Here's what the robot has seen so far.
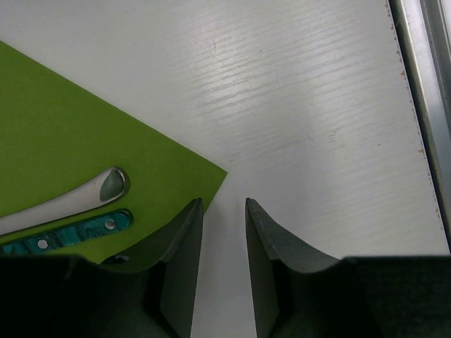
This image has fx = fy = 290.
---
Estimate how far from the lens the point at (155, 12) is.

Approx. 15.8 centimeters.

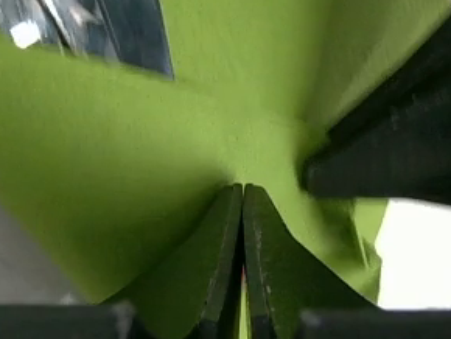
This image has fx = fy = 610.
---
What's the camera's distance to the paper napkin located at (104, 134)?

Approx. 12.0 centimeters.

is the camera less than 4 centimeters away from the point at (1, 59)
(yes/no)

No.

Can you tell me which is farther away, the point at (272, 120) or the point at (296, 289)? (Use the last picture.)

The point at (272, 120).

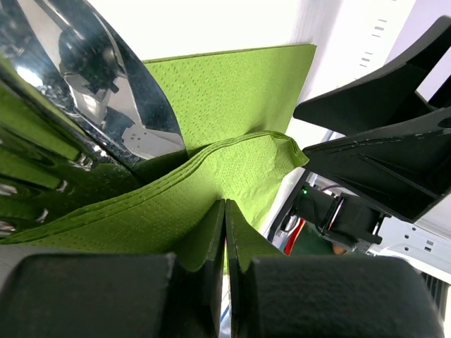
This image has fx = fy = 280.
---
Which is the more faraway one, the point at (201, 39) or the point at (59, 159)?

The point at (201, 39).

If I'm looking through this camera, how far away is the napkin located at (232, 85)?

Approx. 11.1 centimeters.

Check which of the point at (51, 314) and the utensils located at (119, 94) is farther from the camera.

The utensils located at (119, 94).

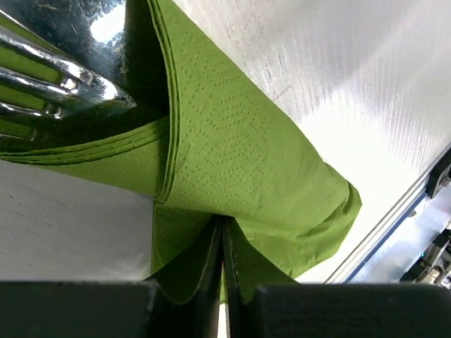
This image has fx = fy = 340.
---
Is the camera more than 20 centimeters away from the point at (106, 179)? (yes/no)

No.

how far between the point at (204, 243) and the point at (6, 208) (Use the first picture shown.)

Approx. 12.9 centimeters.

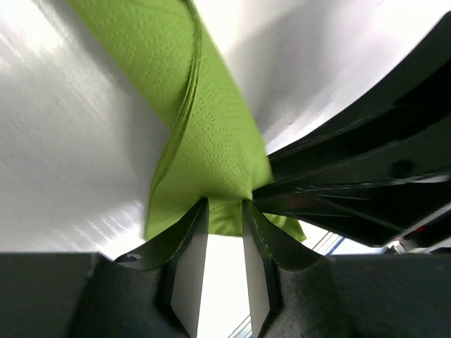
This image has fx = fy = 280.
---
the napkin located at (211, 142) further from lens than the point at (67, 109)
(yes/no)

Yes.

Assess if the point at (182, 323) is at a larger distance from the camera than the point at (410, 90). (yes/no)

No.

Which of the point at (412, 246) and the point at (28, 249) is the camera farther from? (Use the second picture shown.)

The point at (412, 246).

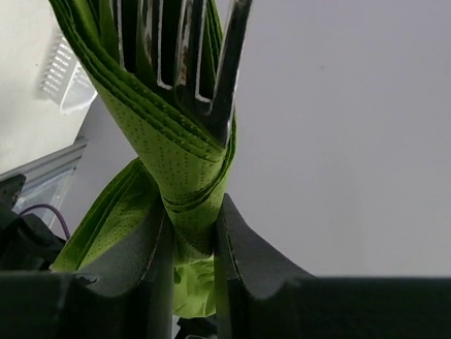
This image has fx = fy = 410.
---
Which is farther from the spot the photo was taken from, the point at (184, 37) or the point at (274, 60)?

The point at (274, 60).

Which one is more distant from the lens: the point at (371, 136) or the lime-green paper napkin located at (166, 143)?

The point at (371, 136).

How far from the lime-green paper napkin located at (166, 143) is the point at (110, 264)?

Approx. 3.0 centimeters.

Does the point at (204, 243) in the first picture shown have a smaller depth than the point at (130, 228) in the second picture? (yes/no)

No.

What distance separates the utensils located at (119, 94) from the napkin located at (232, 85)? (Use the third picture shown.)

Approx. 5.4 centimeters.

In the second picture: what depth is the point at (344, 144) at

Approx. 16.3 centimeters.

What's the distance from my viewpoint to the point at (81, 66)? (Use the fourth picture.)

Approx. 8.2 centimeters.

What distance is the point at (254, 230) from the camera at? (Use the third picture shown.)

Approx. 9.9 centimeters.

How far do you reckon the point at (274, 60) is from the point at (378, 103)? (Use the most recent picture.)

Approx. 19.9 centimeters.

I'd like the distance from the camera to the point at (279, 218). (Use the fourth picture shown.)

Approx. 16.9 centimeters.

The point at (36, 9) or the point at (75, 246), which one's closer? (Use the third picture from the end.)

The point at (36, 9).

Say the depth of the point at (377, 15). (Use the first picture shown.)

Approx. 15.1 centimeters.

